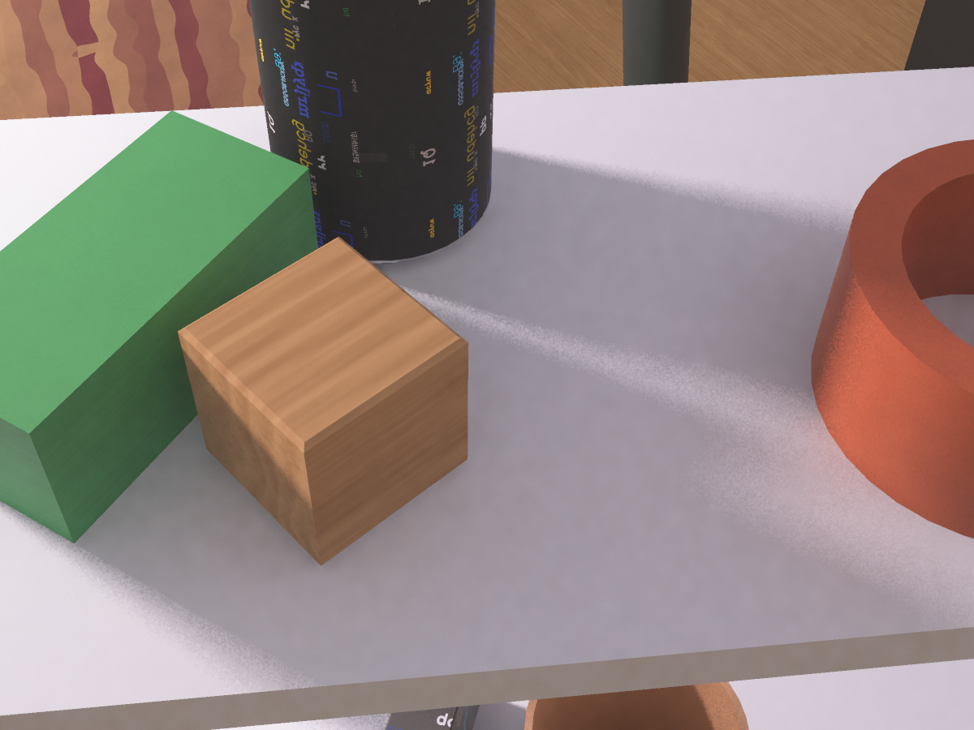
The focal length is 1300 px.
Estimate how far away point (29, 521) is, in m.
0.324
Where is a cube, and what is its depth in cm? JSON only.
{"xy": [329, 396], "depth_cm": 29.0}
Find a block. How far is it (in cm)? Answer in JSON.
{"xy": [129, 307], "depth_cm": 31.2}
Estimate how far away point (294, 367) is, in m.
0.296
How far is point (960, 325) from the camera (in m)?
0.373
